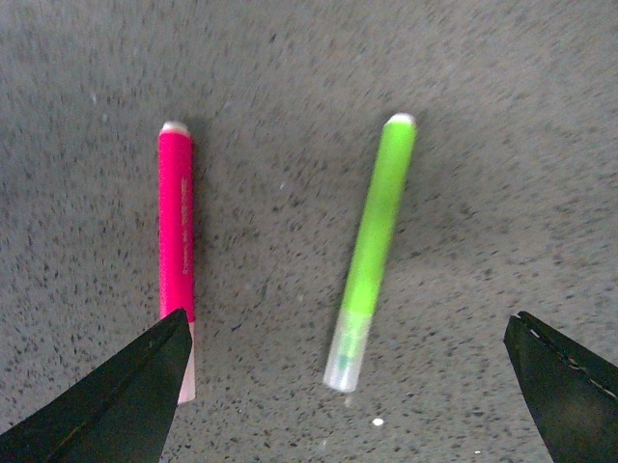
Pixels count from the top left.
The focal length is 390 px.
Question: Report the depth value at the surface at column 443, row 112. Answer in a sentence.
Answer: The surface at column 443, row 112 appears at a camera distance of 19.8 cm.

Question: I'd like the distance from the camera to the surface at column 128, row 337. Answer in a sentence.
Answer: In this image, the depth of the surface at column 128, row 337 is roughly 18.6 cm.

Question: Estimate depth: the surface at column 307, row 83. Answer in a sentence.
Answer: From where the picture was taken, the surface at column 307, row 83 is about 20.1 cm away.

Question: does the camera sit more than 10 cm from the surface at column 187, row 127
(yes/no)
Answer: yes

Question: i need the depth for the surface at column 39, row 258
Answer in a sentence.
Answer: From where the picture was taken, the surface at column 39, row 258 is about 19.1 cm away.

